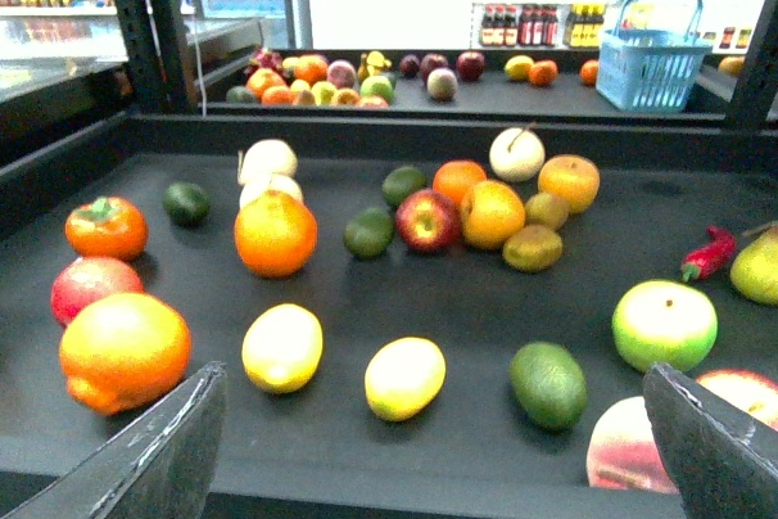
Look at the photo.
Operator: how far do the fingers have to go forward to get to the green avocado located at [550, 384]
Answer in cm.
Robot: Around 22.8 cm
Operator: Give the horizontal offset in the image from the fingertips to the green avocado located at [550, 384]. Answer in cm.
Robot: Right 11.8 cm
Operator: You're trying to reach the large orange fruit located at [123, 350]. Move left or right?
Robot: Left
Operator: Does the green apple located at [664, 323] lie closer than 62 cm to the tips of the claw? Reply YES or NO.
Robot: YES
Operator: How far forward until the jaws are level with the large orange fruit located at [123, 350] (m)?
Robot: Around 0.234 m
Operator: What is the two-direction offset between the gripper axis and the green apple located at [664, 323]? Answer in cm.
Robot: Right 23.0 cm; down 19.5 cm
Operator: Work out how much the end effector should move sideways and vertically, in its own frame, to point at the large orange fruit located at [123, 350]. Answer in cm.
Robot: Left 21.6 cm; down 18.5 cm
